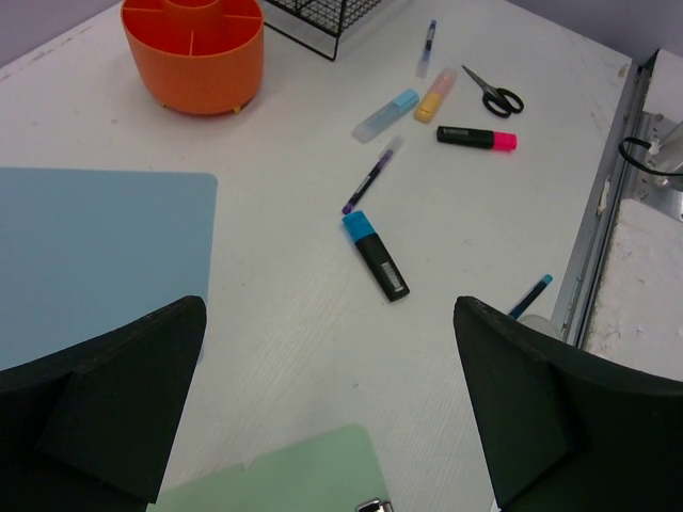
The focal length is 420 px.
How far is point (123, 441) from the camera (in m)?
0.097
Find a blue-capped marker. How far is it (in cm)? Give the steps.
Pixel: (380, 264)
Edge pixels: (350, 213), (400, 297)
Size in the image = √((400 − 350)² + (297 − 213)²) = 98 px
Physical size ≈ 10.5 cm
Depth = focal length × physical size ÷ size in the image = 420 × 10.5 ÷ 98 = 45.0 cm
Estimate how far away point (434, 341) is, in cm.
40.9
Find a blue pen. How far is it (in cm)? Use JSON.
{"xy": [423, 64], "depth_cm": 61.6}
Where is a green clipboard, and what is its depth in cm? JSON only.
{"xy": [331, 474], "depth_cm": 33.9}
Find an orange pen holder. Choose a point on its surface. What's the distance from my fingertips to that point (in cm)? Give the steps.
Where the fingertips would meet: at (328, 307), depth ≈ 14.9 cm
Orange pen holder: at (197, 48), depth ≈ 44.8 cm
Ahead = object depth − fingertip depth = 44.8 − 14.9 = 29.9 cm
Right of the fingertips ≈ -15.3 cm
Down from the fingertips ≈ -24.7 cm
Straight-line distance = √(ahead² + right² + down²) = √(29.9² + (-15.3)² + (-24.7)²) = 41.7 cm
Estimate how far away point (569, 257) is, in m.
0.484
